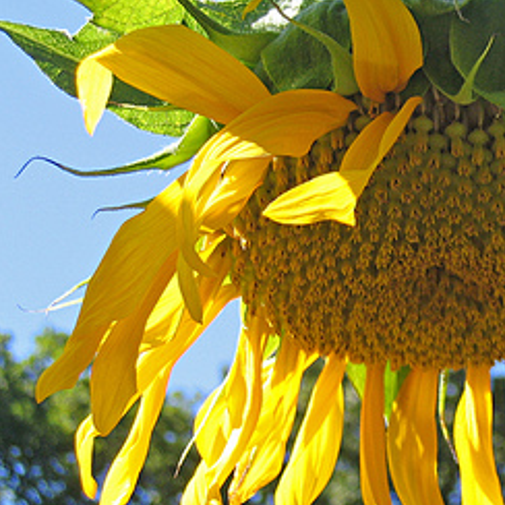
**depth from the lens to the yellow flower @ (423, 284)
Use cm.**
56.7cm.

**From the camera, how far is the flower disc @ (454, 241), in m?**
0.539m.

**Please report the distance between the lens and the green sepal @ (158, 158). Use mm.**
525mm.

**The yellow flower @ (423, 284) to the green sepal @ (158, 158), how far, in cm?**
10.3cm.

